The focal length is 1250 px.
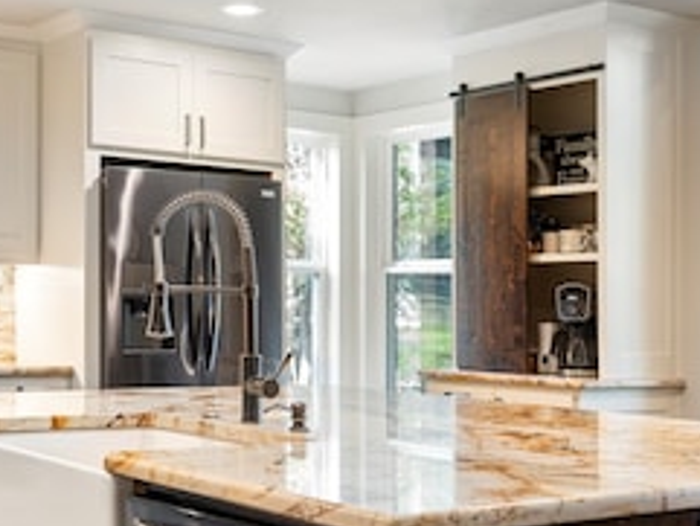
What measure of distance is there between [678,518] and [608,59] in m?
3.86

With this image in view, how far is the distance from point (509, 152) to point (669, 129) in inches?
26.9

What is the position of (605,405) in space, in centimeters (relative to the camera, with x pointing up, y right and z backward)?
(-60, 107, -533)

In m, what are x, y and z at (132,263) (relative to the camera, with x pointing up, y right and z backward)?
(0.00, -0.96, -5.45)

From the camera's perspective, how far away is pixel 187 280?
5617 millimetres

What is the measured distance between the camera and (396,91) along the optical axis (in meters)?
7.36

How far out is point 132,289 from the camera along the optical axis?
5432 mm

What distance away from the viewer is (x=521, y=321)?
223 inches

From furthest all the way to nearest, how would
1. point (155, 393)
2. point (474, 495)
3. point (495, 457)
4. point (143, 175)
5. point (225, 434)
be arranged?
1. point (143, 175)
2. point (155, 393)
3. point (225, 434)
4. point (495, 457)
5. point (474, 495)

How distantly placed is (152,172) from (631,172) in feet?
6.75

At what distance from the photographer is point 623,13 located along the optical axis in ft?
17.9

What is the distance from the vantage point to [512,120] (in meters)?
5.76

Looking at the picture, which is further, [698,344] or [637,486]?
[698,344]

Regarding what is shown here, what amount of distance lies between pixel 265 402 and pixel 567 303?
2775 millimetres

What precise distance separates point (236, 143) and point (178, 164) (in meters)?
0.34

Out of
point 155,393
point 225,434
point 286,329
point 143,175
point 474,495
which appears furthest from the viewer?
point 286,329

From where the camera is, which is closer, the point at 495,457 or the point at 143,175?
the point at 495,457

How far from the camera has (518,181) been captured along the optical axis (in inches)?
223

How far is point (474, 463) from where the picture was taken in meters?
2.01

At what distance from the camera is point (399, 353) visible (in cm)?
747

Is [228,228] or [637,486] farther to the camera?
[228,228]

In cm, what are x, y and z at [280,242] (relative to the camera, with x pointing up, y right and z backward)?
(9, -33, -595)

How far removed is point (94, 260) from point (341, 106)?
2.64 m
